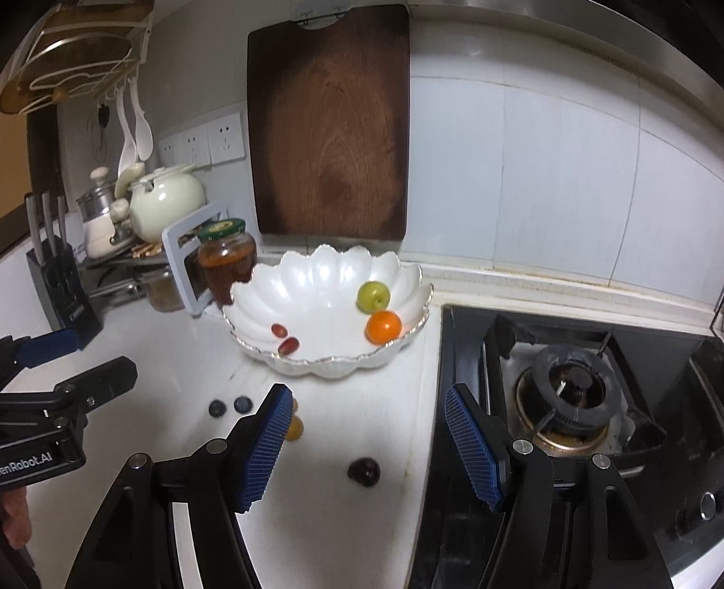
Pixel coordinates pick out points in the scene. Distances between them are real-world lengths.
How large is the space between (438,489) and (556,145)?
1.582ft

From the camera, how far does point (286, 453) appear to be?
25.6cm

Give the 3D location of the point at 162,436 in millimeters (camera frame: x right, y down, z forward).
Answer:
(-237, 164, 257)

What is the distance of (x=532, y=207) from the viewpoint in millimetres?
400

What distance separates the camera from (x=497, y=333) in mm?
328

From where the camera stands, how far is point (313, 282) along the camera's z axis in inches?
19.58

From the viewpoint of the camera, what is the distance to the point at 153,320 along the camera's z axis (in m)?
0.468

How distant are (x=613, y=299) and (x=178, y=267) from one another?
0.773 meters

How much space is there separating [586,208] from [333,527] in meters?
0.553

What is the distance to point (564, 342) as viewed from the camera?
308 mm

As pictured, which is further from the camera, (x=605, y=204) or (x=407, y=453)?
(x=605, y=204)

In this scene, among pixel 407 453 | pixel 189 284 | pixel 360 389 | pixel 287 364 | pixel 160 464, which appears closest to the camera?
pixel 160 464

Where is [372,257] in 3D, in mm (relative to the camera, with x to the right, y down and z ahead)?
(17, -63, 497)

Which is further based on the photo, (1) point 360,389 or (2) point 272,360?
(1) point 360,389

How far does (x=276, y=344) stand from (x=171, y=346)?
0.639 ft

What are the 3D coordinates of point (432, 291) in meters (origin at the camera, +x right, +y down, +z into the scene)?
(0.091, -0.005, 0.373)

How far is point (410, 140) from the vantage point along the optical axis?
1.314ft

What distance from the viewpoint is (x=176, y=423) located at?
277 mm

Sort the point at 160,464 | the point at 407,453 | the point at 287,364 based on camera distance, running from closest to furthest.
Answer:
the point at 160,464 < the point at 407,453 < the point at 287,364

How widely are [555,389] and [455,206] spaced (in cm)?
31.1

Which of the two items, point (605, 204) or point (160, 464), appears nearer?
point (160, 464)

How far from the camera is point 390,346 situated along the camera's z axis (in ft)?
0.950

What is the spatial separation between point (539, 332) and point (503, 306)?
0.150 m
